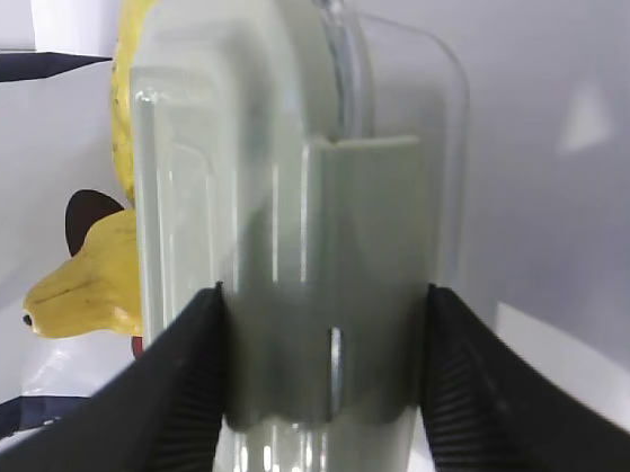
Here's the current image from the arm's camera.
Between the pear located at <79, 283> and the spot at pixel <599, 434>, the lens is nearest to the spot at pixel <599, 434>.
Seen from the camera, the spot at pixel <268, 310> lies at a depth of 4.1 inches.
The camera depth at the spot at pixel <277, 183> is 3.9 inches.
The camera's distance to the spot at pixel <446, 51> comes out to 5.2 inches.
